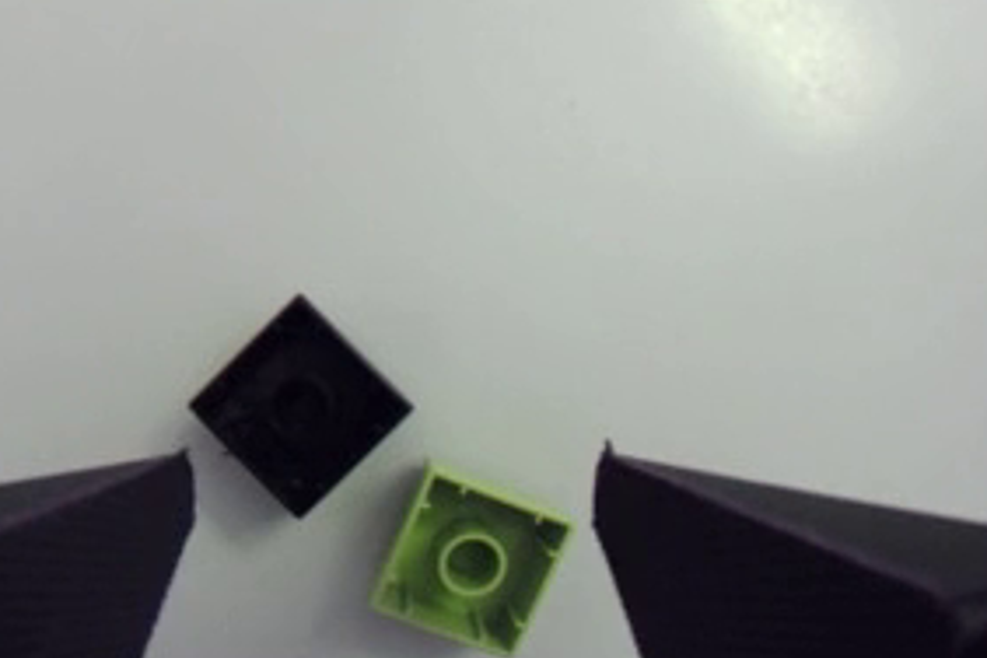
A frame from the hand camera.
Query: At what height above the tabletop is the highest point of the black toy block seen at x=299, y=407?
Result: It reaches 23 mm.
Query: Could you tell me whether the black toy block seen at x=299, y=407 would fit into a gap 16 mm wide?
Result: Nope.
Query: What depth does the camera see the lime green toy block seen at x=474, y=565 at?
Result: I'd estimate 152 mm.
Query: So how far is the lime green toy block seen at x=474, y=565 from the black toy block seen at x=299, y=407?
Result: approx 48 mm
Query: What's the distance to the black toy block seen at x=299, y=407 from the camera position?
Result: Close to 152 mm.
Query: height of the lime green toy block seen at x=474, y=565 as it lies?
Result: It stands 22 mm high.
